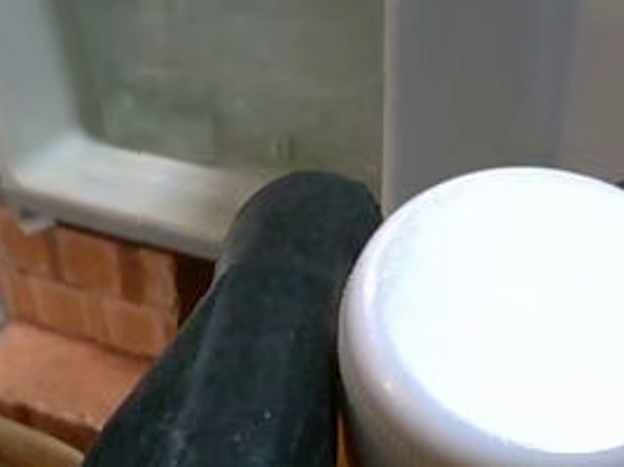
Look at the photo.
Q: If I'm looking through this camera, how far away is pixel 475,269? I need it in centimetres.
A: 6.8 cm.
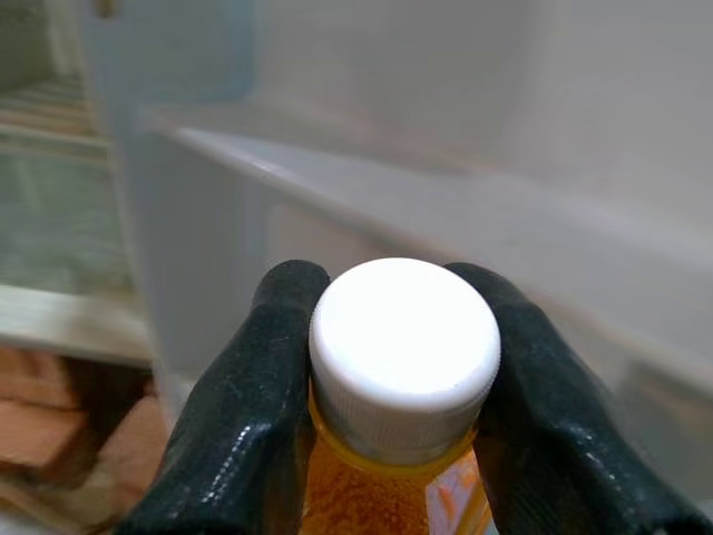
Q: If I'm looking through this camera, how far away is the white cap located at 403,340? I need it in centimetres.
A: 6.4 cm.
